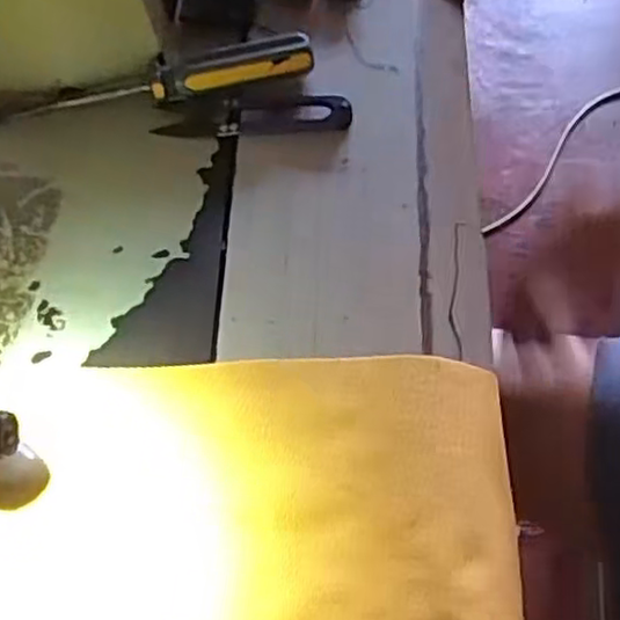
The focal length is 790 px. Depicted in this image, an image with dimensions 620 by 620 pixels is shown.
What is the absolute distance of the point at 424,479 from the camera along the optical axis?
317 millimetres

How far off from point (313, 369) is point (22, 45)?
0.220 metres

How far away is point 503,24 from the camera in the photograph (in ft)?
5.017

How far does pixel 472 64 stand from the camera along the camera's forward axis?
1473mm

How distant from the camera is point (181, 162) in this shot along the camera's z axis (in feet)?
1.330

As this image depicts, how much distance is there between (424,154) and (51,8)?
194 mm

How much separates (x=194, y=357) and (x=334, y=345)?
6.2cm

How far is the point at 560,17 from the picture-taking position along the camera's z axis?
1531mm

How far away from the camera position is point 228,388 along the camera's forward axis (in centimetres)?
33.9

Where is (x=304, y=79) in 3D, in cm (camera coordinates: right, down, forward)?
(-0.3, -12.2, 41.5)

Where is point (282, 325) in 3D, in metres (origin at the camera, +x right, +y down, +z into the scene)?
(-0.012, 0.007, 0.359)

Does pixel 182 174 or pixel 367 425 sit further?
pixel 182 174

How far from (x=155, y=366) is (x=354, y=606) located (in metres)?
0.131

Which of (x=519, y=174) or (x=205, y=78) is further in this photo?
(x=519, y=174)

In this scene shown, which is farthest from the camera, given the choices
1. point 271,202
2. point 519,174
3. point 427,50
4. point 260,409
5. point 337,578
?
point 519,174

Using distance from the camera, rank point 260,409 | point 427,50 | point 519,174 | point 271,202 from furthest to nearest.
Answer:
point 519,174 → point 427,50 → point 271,202 → point 260,409

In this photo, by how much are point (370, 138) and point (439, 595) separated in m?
0.222

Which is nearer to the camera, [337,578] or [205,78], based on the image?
[337,578]

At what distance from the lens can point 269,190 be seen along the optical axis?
39.3 cm

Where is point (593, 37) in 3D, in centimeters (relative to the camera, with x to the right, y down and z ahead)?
(55.9, -53.7, 149.6)

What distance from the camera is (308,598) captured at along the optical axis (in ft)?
0.973

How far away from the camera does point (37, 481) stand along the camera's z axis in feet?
0.746
